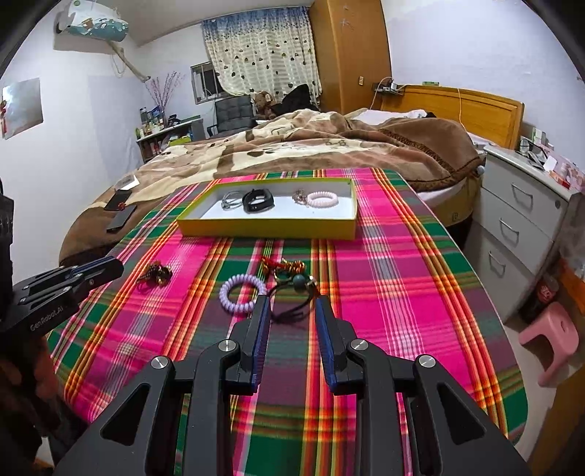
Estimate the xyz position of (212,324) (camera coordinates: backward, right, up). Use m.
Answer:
(-0.209, -0.079, -0.080)

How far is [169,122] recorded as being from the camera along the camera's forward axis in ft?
6.945

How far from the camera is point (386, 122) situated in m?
1.049

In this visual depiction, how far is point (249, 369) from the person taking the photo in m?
0.068

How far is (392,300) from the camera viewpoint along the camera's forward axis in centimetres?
20.9

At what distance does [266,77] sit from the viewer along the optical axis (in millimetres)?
2137

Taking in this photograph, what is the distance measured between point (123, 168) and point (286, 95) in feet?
6.725

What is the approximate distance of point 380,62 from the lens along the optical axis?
1485 mm

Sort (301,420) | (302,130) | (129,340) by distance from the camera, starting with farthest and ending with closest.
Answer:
(302,130)
(129,340)
(301,420)

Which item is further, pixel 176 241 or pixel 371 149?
pixel 371 149

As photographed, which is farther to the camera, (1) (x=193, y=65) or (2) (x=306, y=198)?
(1) (x=193, y=65)

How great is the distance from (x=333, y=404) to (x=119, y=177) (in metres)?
2.465

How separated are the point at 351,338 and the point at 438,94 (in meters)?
1.718

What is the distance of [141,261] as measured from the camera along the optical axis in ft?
1.015

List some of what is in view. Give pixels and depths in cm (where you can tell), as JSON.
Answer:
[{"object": "yellow-rimmed box", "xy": [263, 227], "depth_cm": 30.8}, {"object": "purple coil bracelet", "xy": [242, 287]}, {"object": "pink stool", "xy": [552, 337]}]

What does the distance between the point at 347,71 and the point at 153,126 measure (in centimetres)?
220.8

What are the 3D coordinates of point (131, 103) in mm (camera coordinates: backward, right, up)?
(-1709, -1848, 1642)

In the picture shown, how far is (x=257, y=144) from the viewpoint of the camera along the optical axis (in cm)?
114.0
